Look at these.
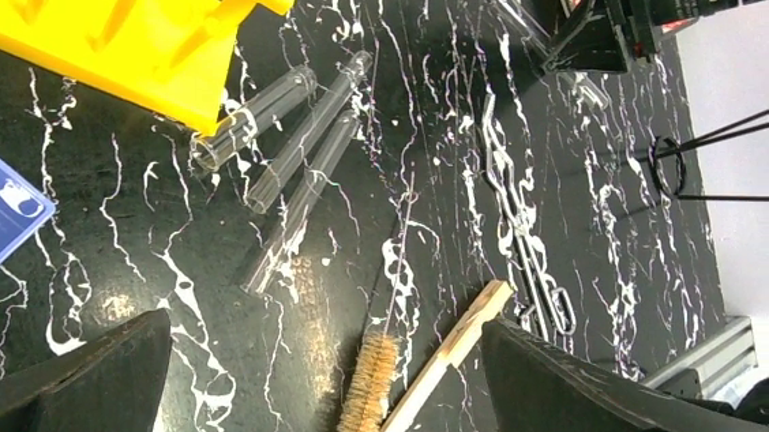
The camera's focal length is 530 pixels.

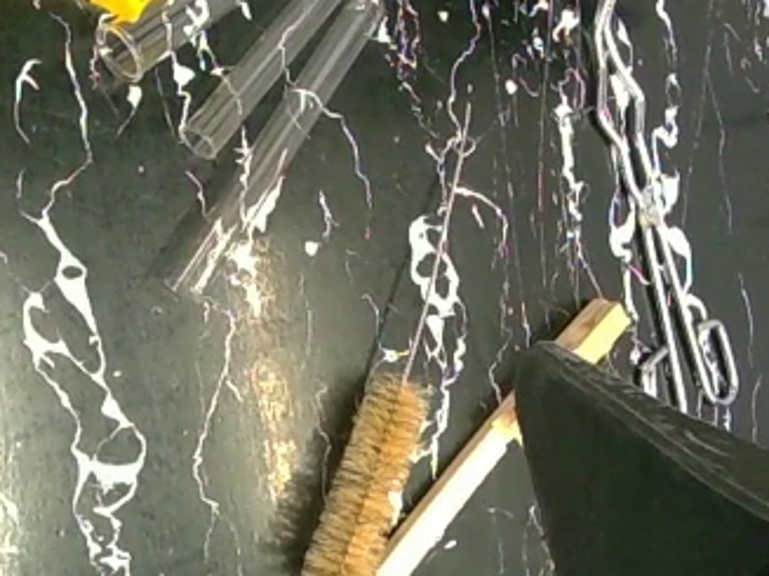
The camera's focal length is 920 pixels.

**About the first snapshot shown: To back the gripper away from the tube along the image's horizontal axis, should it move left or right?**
right

